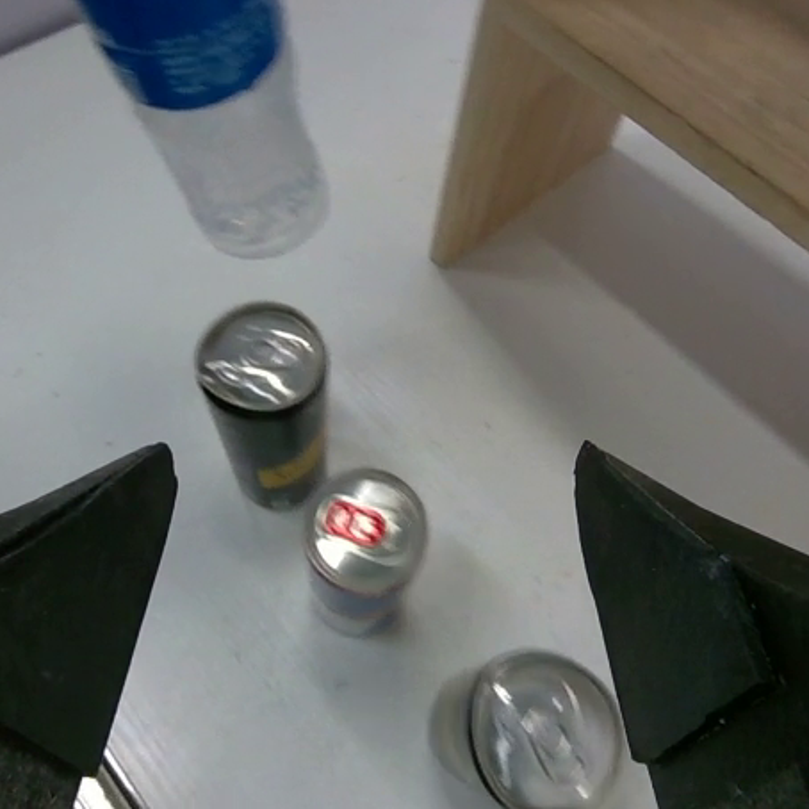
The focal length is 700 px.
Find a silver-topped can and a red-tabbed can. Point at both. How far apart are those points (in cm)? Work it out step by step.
Silver-topped can: pixel (531, 729), depth ≈ 24.2 cm
Red-tabbed can: pixel (364, 551), depth ≈ 27.9 cm
Difference across the image ≈ 8.0 cm
Depth difference = 27.9 - 24.2 = 3.7 cm
Distance = √(difference across the image² + depth difference²) = √(8.0² + 3.7²) = 8.8 cm
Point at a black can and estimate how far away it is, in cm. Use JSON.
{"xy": [262, 400], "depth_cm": 29.3}
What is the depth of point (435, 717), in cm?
37.5
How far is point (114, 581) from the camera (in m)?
0.120
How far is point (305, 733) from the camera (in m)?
0.366
